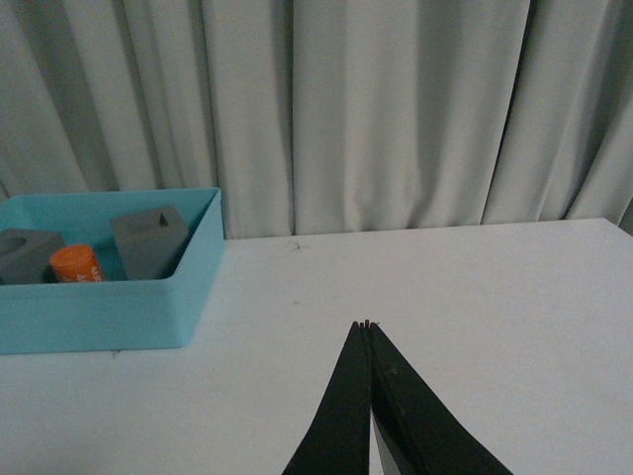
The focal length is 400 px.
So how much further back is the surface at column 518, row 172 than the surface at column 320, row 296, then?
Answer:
Around 8.6 cm.
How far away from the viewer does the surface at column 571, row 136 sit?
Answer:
Around 59.9 cm.
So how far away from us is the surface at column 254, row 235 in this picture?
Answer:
Around 66.2 cm.
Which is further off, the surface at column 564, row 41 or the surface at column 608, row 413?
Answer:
The surface at column 564, row 41.
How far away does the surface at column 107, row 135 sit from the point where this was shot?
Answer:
Around 54.6 cm.
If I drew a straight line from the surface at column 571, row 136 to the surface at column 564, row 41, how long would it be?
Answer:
Around 15.4 cm.
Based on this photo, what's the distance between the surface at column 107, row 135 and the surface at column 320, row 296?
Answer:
Around 37.2 cm.
